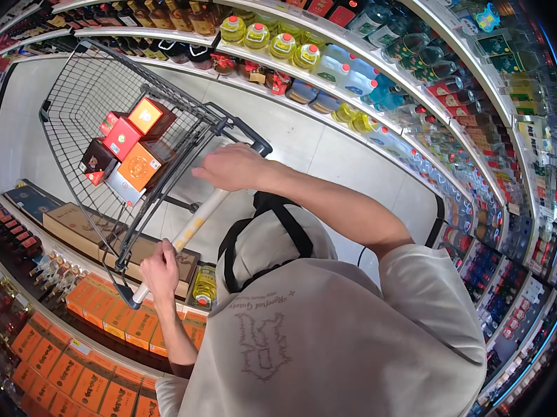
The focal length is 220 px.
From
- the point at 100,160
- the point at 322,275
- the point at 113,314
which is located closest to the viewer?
the point at 322,275

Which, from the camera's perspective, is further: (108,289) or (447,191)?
(447,191)

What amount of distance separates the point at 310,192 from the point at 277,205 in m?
0.286

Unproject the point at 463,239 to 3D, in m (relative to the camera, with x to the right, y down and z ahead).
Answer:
(1.589, 0.262, 1.302)

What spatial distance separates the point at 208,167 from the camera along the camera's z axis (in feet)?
1.089

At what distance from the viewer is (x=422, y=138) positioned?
35.84 inches

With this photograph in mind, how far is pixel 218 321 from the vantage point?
258 mm

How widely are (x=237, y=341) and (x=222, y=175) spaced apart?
0.792 ft

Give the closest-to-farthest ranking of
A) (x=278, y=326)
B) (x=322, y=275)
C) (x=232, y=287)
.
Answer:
(x=278, y=326) → (x=322, y=275) → (x=232, y=287)

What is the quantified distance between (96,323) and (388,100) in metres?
1.633

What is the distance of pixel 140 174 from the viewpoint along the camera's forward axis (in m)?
0.549

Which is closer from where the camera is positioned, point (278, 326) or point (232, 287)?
point (278, 326)

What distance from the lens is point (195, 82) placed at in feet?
3.552

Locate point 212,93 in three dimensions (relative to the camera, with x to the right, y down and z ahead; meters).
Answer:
(-0.396, -0.705, 1.132)

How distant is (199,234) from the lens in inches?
57.13

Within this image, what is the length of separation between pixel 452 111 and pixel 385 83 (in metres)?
0.330

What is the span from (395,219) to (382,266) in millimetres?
78

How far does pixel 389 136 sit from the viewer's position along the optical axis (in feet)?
3.471

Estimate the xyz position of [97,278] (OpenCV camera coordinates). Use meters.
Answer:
(-0.959, 0.379, 0.790)

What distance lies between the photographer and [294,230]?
0.469m

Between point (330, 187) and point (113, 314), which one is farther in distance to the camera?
point (113, 314)

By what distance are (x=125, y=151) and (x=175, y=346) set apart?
57.3 centimetres

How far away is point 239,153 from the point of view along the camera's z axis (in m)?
0.323
